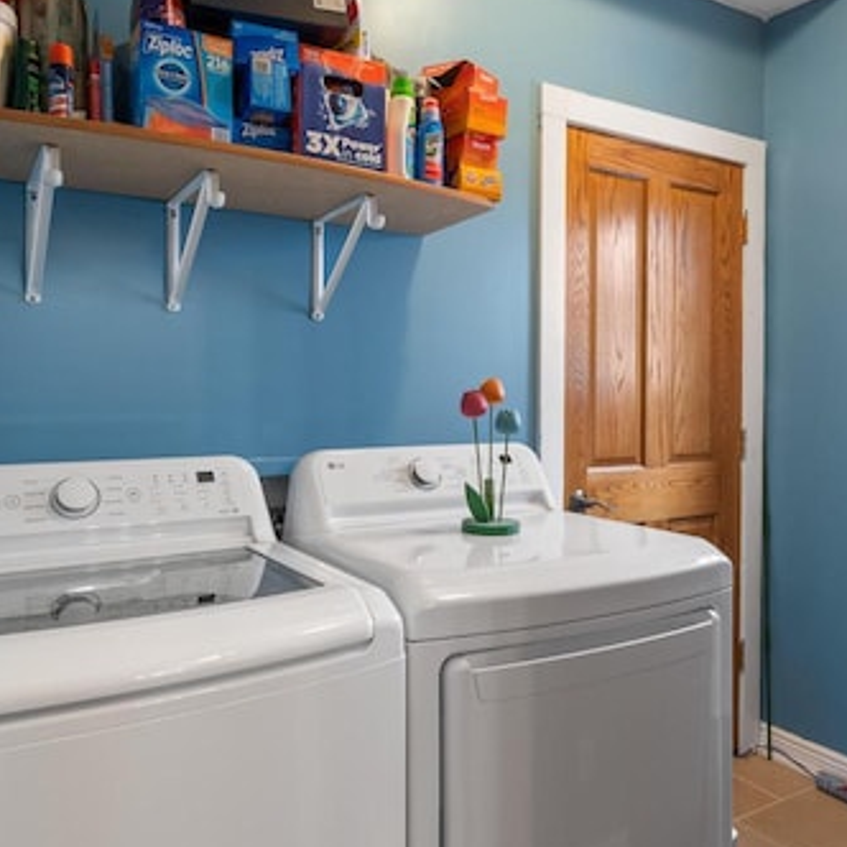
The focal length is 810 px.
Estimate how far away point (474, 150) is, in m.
1.81
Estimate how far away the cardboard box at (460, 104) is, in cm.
181.4
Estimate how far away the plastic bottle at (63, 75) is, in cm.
138.6
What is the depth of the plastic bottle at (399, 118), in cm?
172.2
